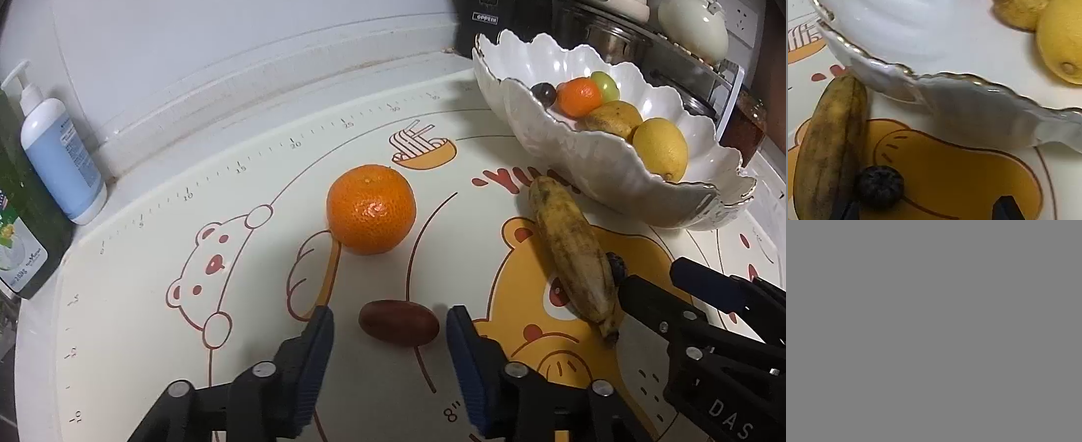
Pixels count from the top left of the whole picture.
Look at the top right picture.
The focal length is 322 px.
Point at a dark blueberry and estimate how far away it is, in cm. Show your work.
Position in the image: (880, 186)
Opposite edges: (854, 188), (904, 188)
Size in pixels = 904 - 854 = 50 px
True size: about 2.2 cm
Distance from the camera = focal length * true size / size in pixels = 322 * 2.2 / 50 = 14.2 cm
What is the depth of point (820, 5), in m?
0.15
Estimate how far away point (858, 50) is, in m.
0.11
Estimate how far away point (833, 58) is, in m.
0.22
